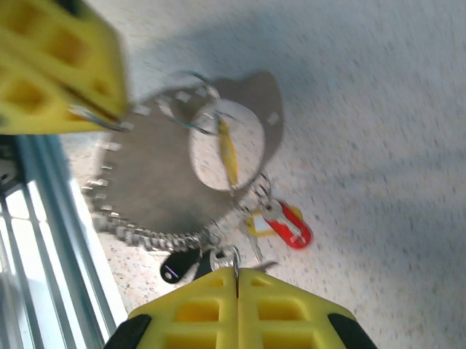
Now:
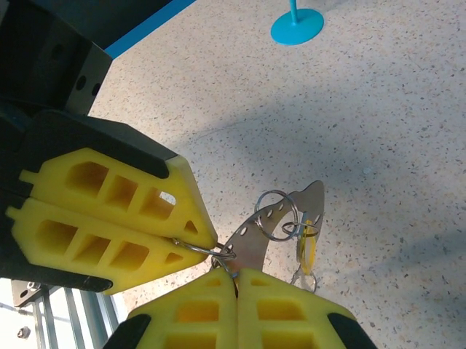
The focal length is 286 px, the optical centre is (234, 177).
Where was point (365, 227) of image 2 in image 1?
[322, 134]
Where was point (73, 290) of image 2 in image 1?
[32, 193]
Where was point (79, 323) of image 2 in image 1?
[39, 223]
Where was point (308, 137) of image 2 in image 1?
[277, 49]
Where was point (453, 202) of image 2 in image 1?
[405, 113]
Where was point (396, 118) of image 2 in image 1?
[366, 33]
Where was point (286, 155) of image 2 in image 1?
[254, 65]
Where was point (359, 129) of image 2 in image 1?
[328, 43]
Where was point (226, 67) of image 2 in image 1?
out of view
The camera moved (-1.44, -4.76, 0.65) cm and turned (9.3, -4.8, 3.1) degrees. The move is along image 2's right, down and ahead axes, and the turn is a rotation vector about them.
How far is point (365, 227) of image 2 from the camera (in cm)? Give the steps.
In image 1: (322, 134)
Lens distortion: small
With the camera's turn undone = (322, 134) rotated by (-9.3, 4.8, -3.1) degrees = (346, 175)
Shift in y = 175 - 227 = -52 px
Pixels from centre = 175 - 177 = -2 px
Depth = (focal length * move down - pixels from centre * move ahead) / shift = (286 * (-4.76) - (-2) * 0.65) / (-52) = (-1361.36 - (-1.3)) / (-52) = -1360.06 / (-52) = 26.2 cm
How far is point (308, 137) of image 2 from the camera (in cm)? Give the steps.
In image 1: (277, 49)
Lens distortion: small
With the camera's turn undone = (277, 49) rotated by (-9.3, 4.8, -3.1) degrees = (293, 97)
Shift in y = 97 - 137 = -40 px
Pixels from centre = 97 - 177 = -80 px
Depth = (focal length * move down - pixels from centre * move ahead) / shift = (286 * (-4.76) - (-80) * 0.65) / (-40) = (-1361.36 - (-52)) / (-40) = -1309.36 / (-40) = 32.7 cm
